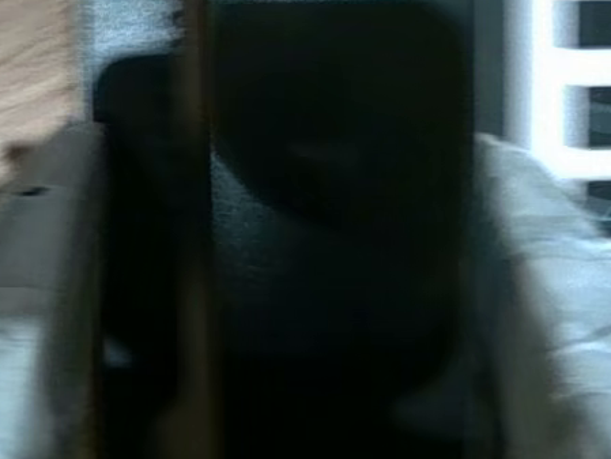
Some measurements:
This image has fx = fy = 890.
What's the range from the camera to the spot at [468, 108]?
1: 100 millimeters 2: 710 millimeters 3: 193 millimeters 4: 370 millimeters
1: 100 millimeters
What depth does the camera see the spot at [425, 2] at?
1: 171 millimeters 2: 97 millimeters
2: 97 millimeters
Depth order question: does the spot at [584, 4] come after the spot at [415, 187] going away from the camera?
1: Yes 2: No
1: Yes
Kindly provide the distance between the spot at [468, 108] and the spot at [388, 267]. Use millimeters.
20 millimeters
Give me the range from the camera to the spot at [388, 267].
1: 101 millimeters 2: 53 millimeters 3: 28 millimeters
1: 101 millimeters
how far apart the spot at [139, 214] and the spot at [425, 2]
1: 23 millimeters 2: 39 millimeters
2: 39 millimeters
Can you measure the spot at [584, 4] to the spot at [501, 6]?
1: 55 millimeters 2: 102 millimeters 3: 30 millimeters
3: 30 millimeters
